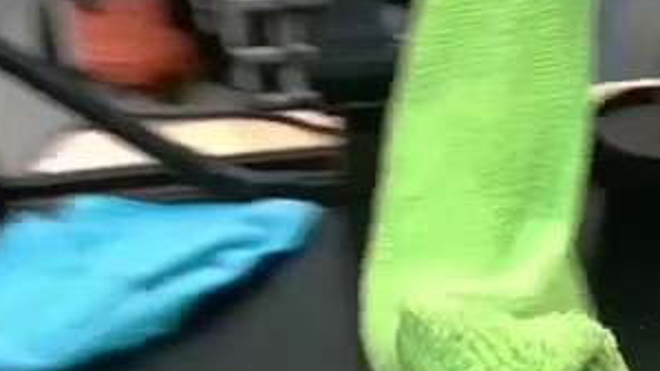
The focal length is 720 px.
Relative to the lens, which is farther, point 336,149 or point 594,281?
point 336,149

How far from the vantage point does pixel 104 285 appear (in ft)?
1.90

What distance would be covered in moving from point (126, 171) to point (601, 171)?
461 mm

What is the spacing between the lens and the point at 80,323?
551 millimetres

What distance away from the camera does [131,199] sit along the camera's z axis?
71.3 centimetres

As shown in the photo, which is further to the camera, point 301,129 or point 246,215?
point 301,129

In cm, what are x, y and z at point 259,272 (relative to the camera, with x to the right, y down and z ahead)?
(-5.9, 7.6, 62.1)

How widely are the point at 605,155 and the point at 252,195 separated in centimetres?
32.7

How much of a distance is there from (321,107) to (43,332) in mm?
299

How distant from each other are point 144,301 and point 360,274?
0.17 m

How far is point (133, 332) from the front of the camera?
552 millimetres

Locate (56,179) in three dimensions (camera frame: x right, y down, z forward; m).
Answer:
(-0.265, -0.002, 0.746)

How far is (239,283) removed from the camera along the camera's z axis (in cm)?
61.3

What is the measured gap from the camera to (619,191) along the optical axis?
0.56m

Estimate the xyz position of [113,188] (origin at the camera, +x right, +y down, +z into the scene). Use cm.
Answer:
(-20.8, 0.6, 73.8)

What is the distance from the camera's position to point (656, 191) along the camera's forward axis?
1.766ft

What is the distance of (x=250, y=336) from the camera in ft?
1.83

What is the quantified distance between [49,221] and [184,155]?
0.13 meters

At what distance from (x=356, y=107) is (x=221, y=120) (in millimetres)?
249

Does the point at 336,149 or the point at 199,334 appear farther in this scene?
the point at 336,149

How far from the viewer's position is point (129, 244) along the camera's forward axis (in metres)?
0.64
